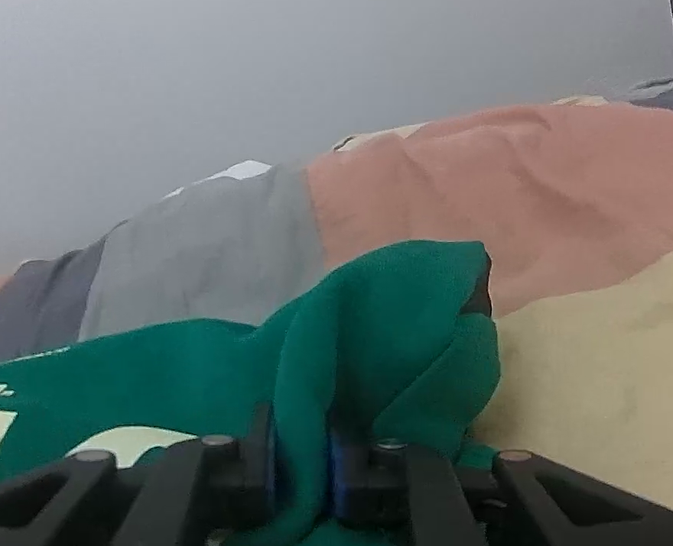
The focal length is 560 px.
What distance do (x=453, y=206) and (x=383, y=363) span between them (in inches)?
6.07

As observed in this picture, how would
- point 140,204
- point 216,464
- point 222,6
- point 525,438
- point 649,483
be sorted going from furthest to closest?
1. point 140,204
2. point 222,6
3. point 525,438
4. point 649,483
5. point 216,464

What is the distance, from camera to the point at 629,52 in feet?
4.032

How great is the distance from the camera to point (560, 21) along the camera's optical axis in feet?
3.862

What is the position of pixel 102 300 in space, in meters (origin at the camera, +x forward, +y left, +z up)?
(0.313, 0.138, -0.016)

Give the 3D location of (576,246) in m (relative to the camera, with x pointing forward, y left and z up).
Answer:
(0.232, -0.105, 0.012)

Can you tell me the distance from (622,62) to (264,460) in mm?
1483

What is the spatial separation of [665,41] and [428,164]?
138.0 centimetres

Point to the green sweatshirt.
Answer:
(365,331)

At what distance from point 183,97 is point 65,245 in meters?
0.517

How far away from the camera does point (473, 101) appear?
125.8 centimetres

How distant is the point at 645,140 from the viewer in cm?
25.7

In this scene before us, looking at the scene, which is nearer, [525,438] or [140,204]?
[525,438]

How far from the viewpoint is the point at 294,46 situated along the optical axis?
115.4cm

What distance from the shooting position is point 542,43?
119.9 centimetres

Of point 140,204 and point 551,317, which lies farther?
point 140,204

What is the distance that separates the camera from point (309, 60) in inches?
46.23

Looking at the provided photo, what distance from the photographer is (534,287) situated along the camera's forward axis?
0.226m
